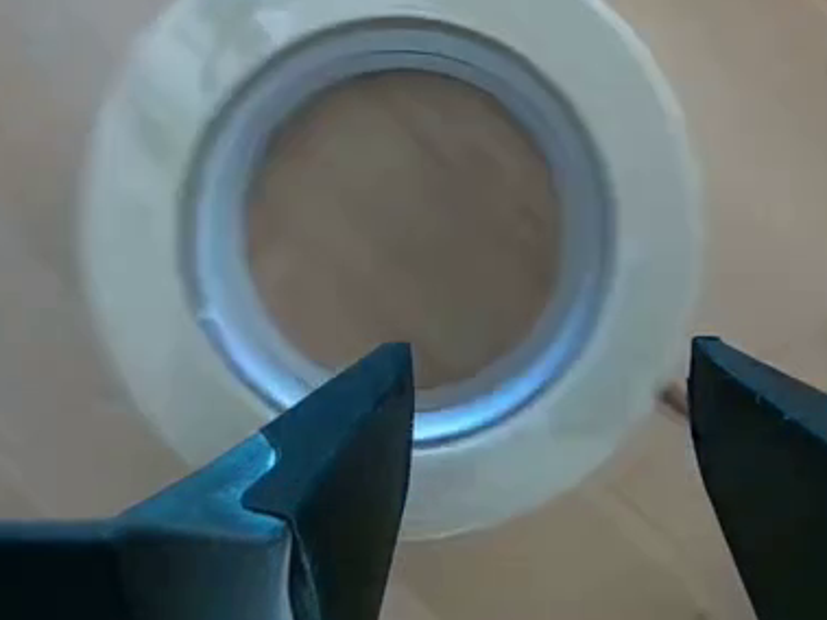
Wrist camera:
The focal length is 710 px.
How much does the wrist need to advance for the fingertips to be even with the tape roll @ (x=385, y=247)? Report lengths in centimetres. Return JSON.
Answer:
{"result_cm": 6}
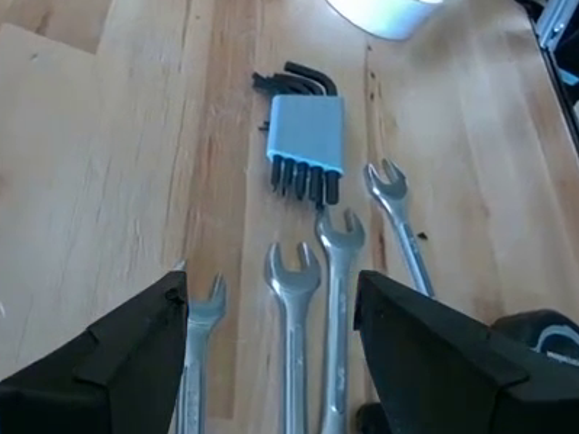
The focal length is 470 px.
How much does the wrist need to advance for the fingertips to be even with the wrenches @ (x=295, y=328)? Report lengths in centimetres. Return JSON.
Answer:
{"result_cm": 9}
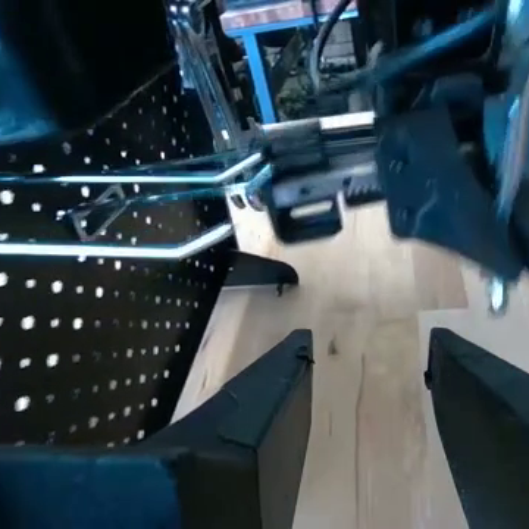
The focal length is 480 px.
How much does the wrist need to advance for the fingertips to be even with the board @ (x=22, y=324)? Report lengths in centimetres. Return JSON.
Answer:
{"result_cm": 10}
